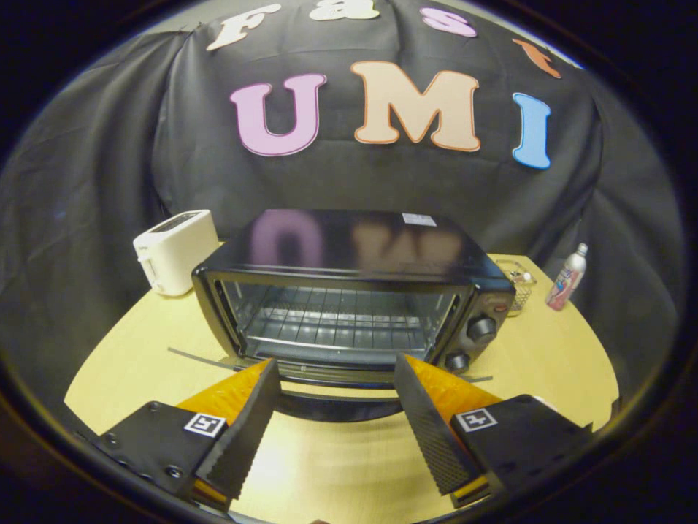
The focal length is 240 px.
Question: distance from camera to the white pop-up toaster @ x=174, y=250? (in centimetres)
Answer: Somewhere near 40.1 centimetres.

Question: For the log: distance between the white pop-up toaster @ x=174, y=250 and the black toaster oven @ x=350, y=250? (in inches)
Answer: Roughly 15.8 inches in a straight line.

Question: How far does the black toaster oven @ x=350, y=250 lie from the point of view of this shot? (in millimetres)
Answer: 234 millimetres from the camera.

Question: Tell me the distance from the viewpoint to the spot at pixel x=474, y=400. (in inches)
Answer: Depth: 3.1 inches.

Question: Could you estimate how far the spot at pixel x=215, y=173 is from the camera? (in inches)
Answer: Close to 25.0 inches.

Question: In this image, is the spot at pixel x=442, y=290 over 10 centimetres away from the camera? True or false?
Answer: true

